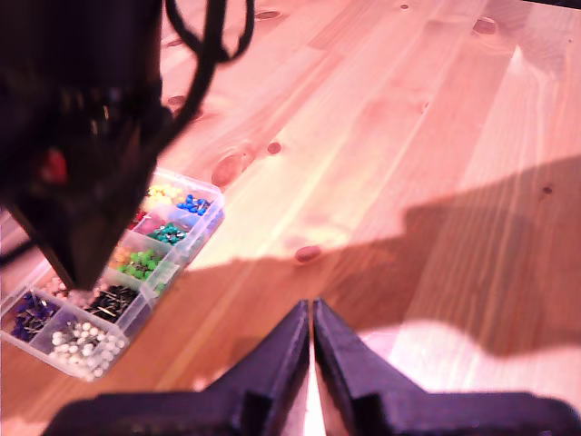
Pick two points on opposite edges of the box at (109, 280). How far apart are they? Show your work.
True size ≈ 13.2 cm
Opposite edges: (34, 356), (207, 183)
Size in the image = √((207 − 34)² + (356 − 183)²) = 245 px
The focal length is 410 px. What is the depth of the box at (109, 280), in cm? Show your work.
Depth = focal length × true size / size in the image = 410 × 13.2 / 245 = 22.1 cm
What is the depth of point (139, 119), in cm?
14.1
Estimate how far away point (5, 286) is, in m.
0.234
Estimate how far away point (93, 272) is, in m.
0.174
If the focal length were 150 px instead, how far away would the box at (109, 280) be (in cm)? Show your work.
Depth = focal length × true size / size in the image = 150 × 13.2 / 245 = 8.1 cm
